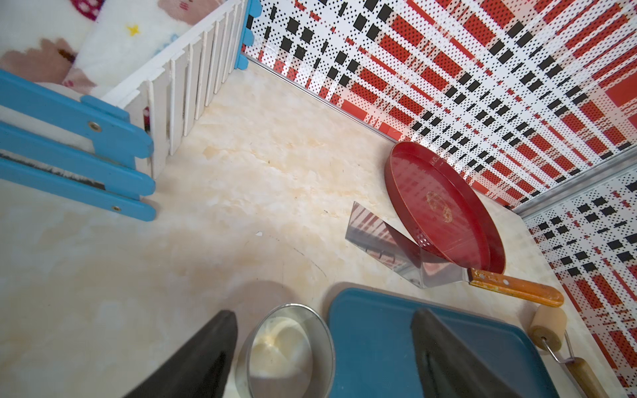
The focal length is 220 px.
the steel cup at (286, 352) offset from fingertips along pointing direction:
5.1 centimeters
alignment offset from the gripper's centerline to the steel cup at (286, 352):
left 3.0 centimeters, down 10.8 centimeters
